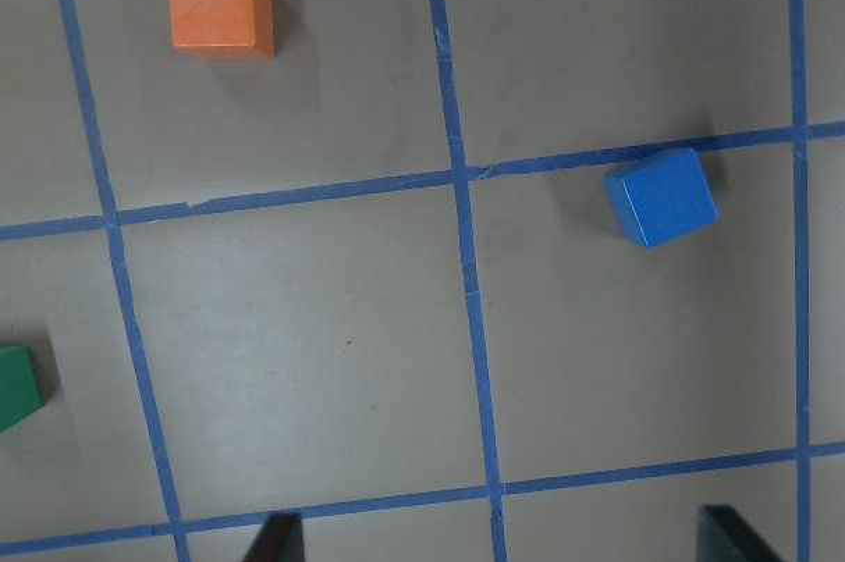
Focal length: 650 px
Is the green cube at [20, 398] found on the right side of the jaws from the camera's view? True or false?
False.
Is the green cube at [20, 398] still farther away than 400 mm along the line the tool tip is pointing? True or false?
False.
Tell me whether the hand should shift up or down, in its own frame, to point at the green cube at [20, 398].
Down.
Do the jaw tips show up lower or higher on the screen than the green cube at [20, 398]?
Lower.
